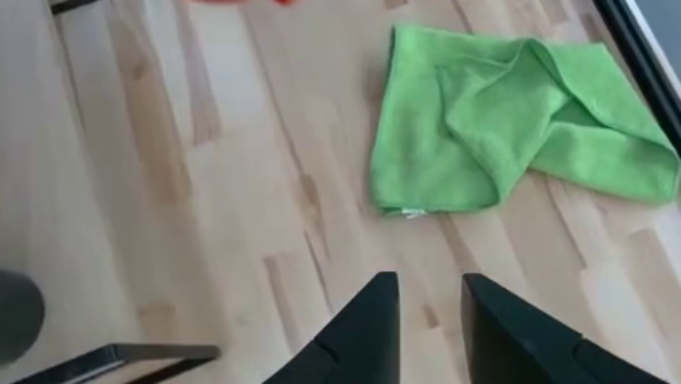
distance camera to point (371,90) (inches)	20.8
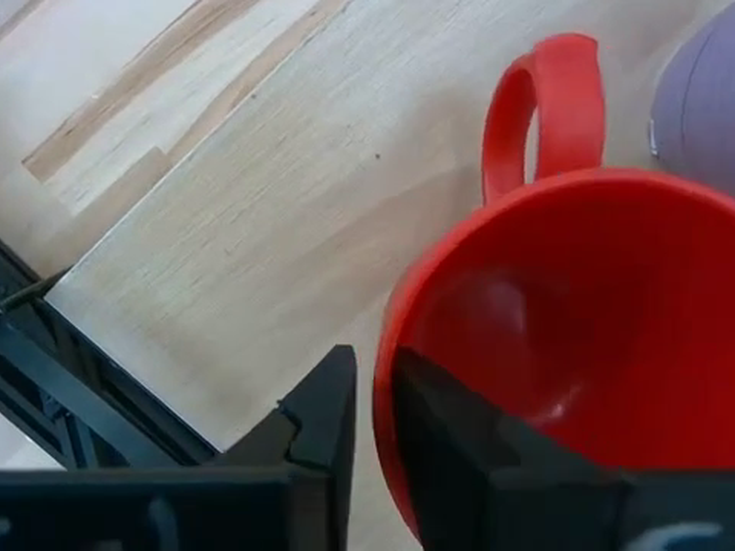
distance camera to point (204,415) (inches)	7.3
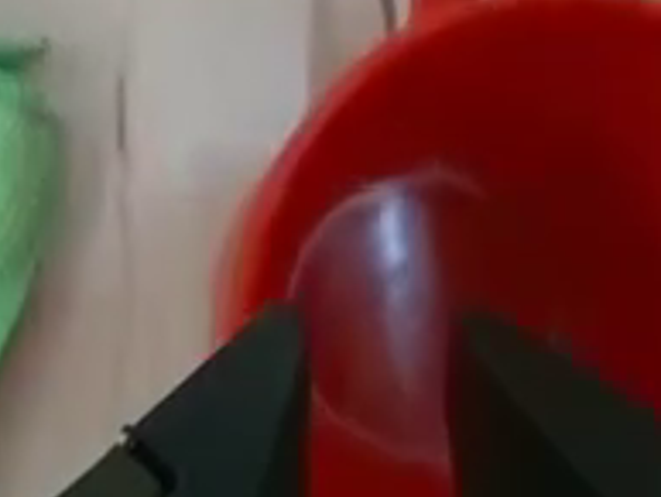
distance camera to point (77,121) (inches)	8.4
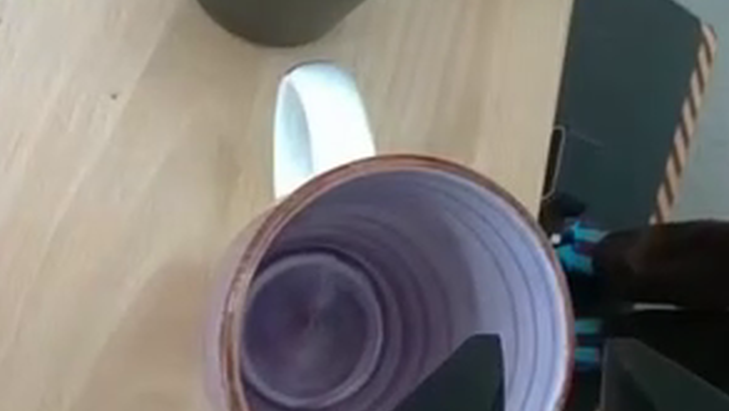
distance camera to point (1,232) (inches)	10.1
